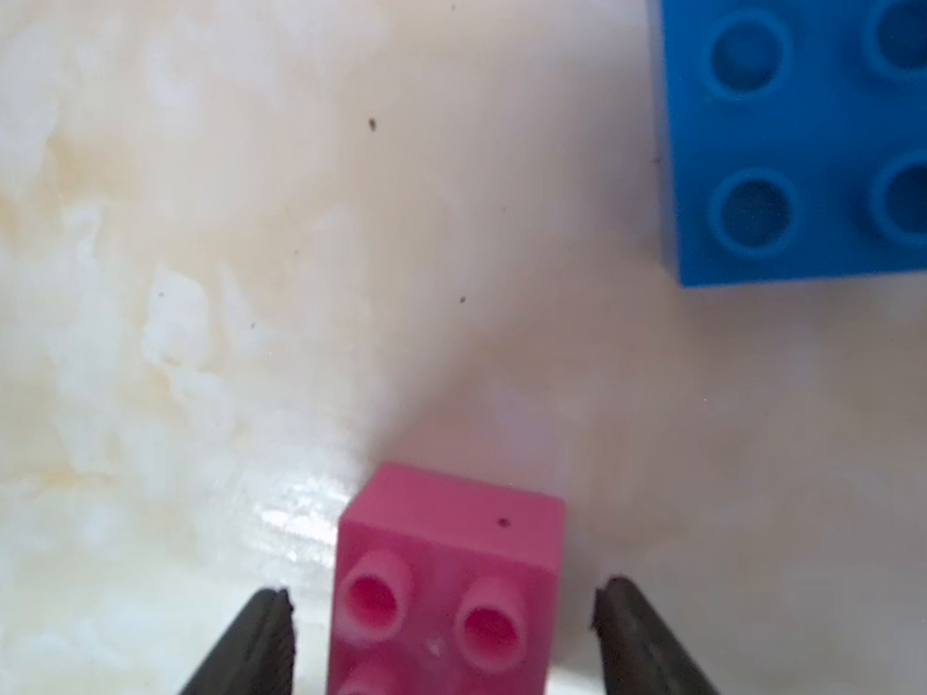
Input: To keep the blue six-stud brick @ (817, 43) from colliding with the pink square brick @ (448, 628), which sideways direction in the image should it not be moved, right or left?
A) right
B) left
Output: B
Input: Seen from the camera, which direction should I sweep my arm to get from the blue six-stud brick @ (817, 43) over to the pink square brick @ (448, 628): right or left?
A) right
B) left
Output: B
